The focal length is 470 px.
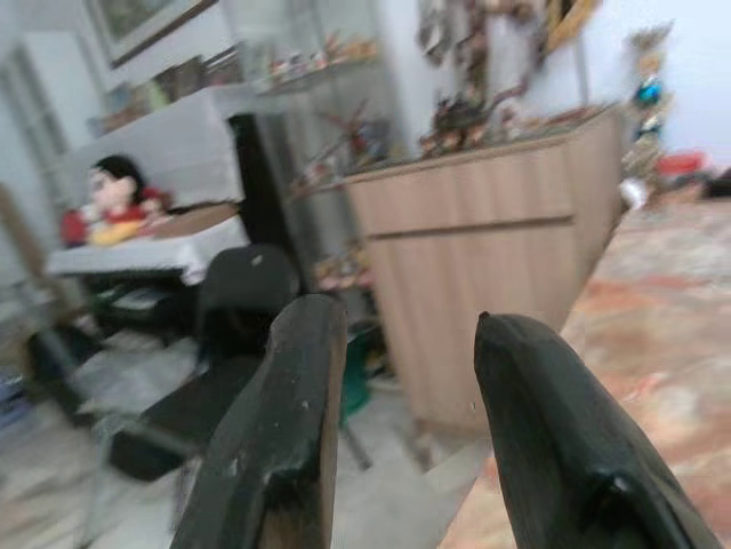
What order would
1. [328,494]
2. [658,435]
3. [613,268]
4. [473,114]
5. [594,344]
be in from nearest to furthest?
[328,494] < [658,435] < [594,344] < [613,268] < [473,114]

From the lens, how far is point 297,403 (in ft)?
0.213

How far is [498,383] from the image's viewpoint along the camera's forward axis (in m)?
0.088

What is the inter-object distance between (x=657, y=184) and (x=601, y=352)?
0.943 metres

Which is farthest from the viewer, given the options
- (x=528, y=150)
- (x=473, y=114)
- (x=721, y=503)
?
(x=473, y=114)

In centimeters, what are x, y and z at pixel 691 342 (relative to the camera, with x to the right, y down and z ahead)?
(31.5, 6.5, 43.9)

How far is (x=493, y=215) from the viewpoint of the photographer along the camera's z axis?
104.5cm

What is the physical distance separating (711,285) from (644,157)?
2.818 feet

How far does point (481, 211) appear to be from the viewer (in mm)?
1058

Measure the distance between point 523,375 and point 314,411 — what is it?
0.116ft

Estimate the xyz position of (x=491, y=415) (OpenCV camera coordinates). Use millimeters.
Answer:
(26, 29, 95)

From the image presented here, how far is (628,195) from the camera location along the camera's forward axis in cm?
113.1

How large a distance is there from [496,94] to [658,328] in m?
0.950

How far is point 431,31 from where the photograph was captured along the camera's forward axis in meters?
1.303

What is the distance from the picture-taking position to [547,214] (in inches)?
38.29

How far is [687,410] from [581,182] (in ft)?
2.369

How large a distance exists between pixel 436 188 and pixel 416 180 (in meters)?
0.057

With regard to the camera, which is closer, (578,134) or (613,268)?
(613,268)

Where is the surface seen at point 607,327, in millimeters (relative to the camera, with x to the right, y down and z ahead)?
(265, 58, 500)

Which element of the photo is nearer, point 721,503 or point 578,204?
point 721,503

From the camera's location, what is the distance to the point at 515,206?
100.6 cm

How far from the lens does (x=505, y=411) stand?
0.084m

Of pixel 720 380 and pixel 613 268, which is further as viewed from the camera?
pixel 613 268
